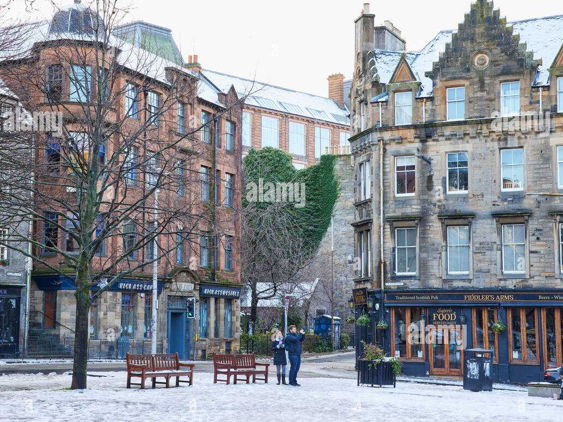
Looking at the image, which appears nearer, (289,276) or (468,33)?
(468,33)

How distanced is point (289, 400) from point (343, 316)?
43680 millimetres

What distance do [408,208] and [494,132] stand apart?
15.4 ft

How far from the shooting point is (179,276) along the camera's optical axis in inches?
1755

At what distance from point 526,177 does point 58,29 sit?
19.7 meters

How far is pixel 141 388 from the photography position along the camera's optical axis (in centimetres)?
2178

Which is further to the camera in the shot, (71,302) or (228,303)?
(228,303)

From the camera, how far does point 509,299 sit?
3478 cm

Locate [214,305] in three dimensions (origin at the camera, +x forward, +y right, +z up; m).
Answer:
(48.06, -3.69, -5.18)

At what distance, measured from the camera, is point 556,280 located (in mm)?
34486

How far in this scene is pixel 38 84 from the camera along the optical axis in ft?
69.4

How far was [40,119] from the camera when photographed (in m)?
27.1

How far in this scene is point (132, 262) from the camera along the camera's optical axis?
4287 centimetres

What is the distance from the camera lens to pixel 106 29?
72.4 feet

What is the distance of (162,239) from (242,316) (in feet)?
51.8

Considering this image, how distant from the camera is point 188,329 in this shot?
4601 cm

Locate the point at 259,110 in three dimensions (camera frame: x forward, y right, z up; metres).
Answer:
(72.25, -1.85, 8.30)

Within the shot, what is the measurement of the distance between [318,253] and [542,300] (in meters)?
29.2

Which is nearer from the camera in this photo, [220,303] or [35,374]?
[35,374]

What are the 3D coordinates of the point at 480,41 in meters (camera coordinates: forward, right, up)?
(36.71, 8.28, 7.08)

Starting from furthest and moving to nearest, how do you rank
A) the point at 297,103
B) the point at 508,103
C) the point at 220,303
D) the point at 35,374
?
the point at 297,103 → the point at 220,303 → the point at 508,103 → the point at 35,374

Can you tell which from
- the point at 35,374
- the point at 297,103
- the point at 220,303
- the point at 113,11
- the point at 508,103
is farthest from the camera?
the point at 297,103

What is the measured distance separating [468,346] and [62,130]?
19575 mm
